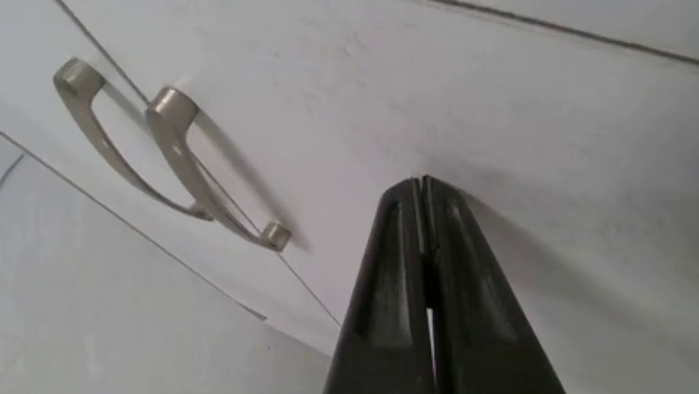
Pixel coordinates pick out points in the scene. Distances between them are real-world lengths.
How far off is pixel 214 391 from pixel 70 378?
310 millimetres

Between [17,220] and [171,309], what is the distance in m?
0.49

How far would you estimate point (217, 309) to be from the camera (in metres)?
1.02

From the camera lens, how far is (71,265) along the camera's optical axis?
3.736 feet

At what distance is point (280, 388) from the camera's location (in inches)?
36.41

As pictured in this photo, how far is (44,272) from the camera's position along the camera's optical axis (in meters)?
1.15

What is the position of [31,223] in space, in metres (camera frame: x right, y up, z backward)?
(-0.739, -0.063, -1.216)

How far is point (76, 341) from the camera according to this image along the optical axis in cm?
105.5

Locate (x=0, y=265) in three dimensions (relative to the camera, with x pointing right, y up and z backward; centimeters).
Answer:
(-78.6, -15.8, -118.1)

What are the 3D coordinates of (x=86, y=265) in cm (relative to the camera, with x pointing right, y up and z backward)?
(-57.2, -15.2, -113.0)

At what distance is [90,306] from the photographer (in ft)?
3.56

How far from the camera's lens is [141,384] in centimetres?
98.6

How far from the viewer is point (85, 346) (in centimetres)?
104.6

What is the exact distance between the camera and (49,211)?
1219 mm
